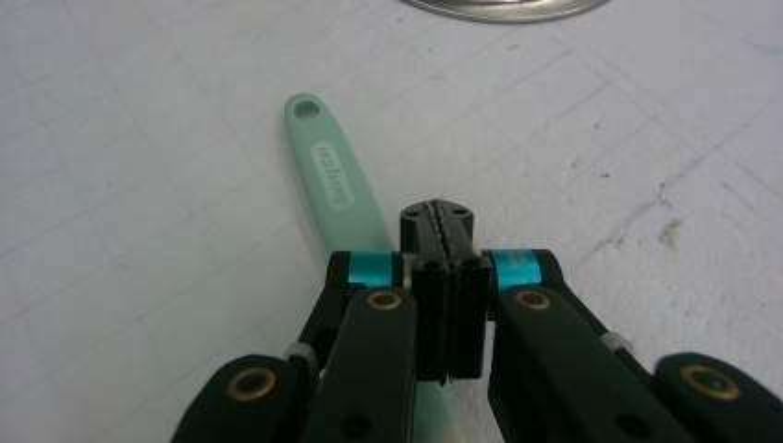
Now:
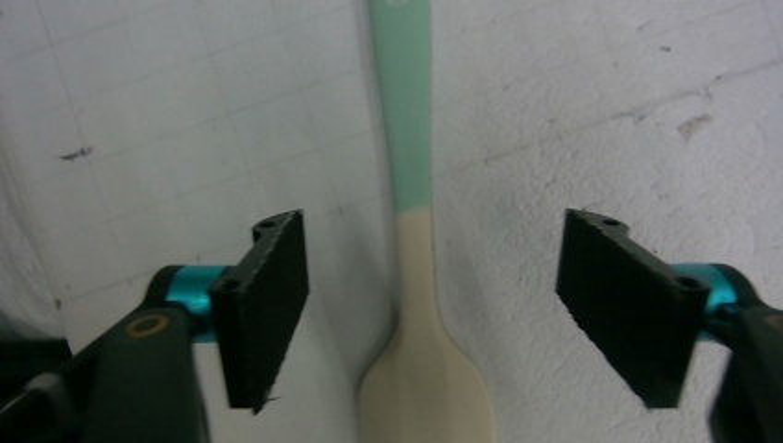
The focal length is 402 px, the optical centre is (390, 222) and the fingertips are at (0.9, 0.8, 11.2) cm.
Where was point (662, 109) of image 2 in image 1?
[634, 227]
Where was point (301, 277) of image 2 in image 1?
out of view
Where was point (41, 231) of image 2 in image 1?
out of view
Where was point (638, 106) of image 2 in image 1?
[611, 231]
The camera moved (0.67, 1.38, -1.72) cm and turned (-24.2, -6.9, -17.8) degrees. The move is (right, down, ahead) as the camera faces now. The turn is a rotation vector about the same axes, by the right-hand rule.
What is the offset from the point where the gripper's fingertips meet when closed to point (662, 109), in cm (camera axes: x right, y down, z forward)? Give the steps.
In image 1: (634, 227)
Lens distortion: small
Corrected for the turn = (634, 227) rotated by (24.2, 6.9, 17.8) degrees = (732, 140)
Parallax in x = 732 - 662 = 70 px
Pixels from centre = 732 - 390 = 342 px
Depth = (focal length * move right - pixels from centre * move ahead) / parallax = (402 * 0.67 - 342 * (-1.72)) / 70 = (269.34 - (-588.24)) / 70 = 857.58 / 70 = 12.3 cm
Right of the camera = (x - centre x) * depth / focal length = (662 - 390) * 12.3 / 402 = 8.3 cm
Down from the camera = (y - centre y) * depth / focal length = (109 - 222) * 12.3 / 402 = -3.5 cm
From the fingertips = (right, down, depth) - fingertips = (8.3, -3.5, 12.3) - (0.9, 0.8, 11.2) = (7.4, -4.3, 1.1) cm
Would the fingertips close on that exact spot? no
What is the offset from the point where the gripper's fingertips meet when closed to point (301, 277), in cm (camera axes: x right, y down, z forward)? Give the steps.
In image 1: out of view, so can't triangulate
Depth by eye: about 9.9 cm
Right of the camera = (x - centre x) * depth / focal length = (301 - 390) * 9.9 / 402 = -2.2 cm
Down from the camera = (y - centre y) * depth / focal length = (277 - 222) * 9.9 / 402 = 1.4 cm
From the fingertips = (right, down, depth) - fingertips = (-2.2, 1.4, 9.9) - (0.9, 0.8, 11.2) = (-3.1, 0.6, -1.3) cm
Would the fingertips close on that exact spot? maybe
